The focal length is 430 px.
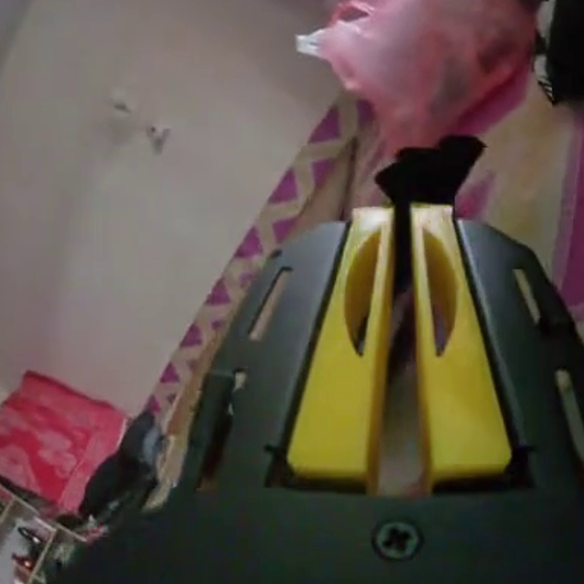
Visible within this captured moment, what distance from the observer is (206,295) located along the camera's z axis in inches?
131.01

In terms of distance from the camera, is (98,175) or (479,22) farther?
(98,175)

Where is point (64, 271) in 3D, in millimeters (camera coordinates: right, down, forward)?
(-1906, -102, 3420)

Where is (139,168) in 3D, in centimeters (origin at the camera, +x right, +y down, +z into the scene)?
(-113.3, -84.1, 297.8)

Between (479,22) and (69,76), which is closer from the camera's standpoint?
(479,22)

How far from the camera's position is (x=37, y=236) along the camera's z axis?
3.31 metres

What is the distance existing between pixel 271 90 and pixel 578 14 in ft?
8.55

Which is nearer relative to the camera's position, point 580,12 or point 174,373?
point 580,12

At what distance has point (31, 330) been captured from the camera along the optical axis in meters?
3.78

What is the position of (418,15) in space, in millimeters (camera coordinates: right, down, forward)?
(213, -498, 646)

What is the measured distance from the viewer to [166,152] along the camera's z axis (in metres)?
2.91

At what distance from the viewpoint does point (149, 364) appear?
12.168ft

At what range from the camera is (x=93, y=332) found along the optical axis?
365.4 cm

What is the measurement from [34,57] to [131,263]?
1749 millimetres

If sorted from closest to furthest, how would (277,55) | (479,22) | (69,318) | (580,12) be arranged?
1. (580,12)
2. (479,22)
3. (277,55)
4. (69,318)

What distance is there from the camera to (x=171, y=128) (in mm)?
2833

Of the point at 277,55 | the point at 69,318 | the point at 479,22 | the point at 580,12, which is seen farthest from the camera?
the point at 69,318

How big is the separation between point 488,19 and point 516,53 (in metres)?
0.09

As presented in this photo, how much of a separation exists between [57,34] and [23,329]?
101.36 inches

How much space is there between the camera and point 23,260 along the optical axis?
3437mm

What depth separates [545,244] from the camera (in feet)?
1.00

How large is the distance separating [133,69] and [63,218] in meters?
1.28

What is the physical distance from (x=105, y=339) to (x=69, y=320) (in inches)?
14.71
